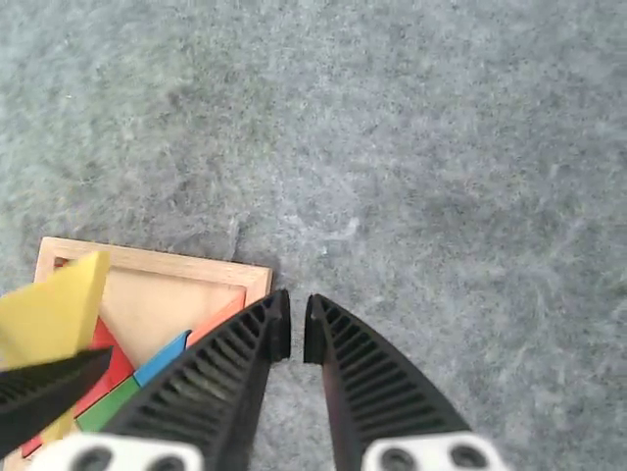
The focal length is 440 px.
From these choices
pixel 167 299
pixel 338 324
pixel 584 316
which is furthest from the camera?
pixel 167 299

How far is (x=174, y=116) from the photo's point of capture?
9.29 inches

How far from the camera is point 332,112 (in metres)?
0.23

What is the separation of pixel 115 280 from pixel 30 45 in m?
0.15

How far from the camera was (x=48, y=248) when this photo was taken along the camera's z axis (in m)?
0.23

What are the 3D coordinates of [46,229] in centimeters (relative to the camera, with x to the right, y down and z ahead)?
(-14.9, -0.4, 23.9)

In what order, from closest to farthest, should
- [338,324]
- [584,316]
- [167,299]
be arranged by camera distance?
[338,324], [584,316], [167,299]

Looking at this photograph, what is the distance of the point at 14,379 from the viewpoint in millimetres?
150

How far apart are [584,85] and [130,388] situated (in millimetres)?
264

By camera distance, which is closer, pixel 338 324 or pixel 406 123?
pixel 338 324

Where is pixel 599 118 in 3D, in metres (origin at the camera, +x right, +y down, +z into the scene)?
(0.132, -0.056, 0.211)

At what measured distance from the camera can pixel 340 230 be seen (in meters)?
0.22

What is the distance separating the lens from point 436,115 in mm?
220

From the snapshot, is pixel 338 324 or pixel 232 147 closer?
pixel 338 324

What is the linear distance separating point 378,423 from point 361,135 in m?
0.16

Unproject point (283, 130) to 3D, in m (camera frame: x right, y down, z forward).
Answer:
(-0.020, -0.055, 0.228)

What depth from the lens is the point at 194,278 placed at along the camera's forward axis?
0.718 feet

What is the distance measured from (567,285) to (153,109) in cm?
22.6

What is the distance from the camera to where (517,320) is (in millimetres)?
207

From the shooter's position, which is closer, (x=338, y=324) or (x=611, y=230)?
(x=338, y=324)

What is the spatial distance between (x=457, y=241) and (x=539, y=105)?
0.254 feet

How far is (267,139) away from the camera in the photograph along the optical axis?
0.23m

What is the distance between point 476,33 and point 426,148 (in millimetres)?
63
